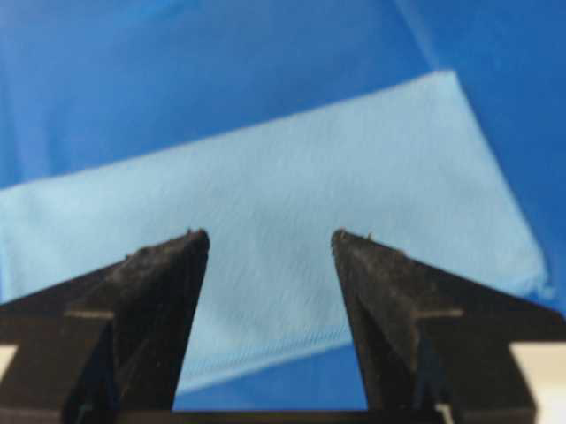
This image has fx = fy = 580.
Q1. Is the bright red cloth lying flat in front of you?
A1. The cloth lying in front of me is light blue, not red.

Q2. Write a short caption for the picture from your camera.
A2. Two dark gripper fingers reach over a pale blue cloth spread on a deeper blue surface.

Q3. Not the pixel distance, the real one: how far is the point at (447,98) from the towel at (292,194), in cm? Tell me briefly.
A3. I'd say 11.9 centimeters.

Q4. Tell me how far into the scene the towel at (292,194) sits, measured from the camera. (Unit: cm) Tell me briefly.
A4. It's 33.9 centimeters away.

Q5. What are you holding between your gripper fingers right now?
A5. Nothing appears to be held, as the space between my two fingers is open.

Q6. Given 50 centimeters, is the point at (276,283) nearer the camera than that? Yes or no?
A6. yes

